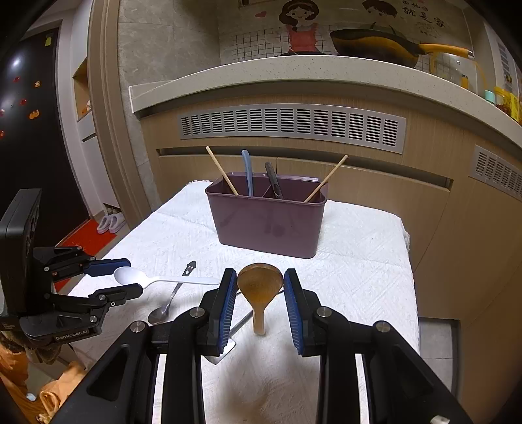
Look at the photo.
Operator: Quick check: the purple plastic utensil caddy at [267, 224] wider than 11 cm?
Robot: yes
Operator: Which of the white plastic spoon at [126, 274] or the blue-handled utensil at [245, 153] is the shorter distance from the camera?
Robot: It's the white plastic spoon.
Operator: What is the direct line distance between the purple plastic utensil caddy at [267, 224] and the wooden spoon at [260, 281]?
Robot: 17.9 cm
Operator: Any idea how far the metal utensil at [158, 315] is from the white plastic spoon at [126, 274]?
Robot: Best guess: 9.6 cm.
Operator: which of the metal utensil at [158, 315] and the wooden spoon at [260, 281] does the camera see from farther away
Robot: the metal utensil
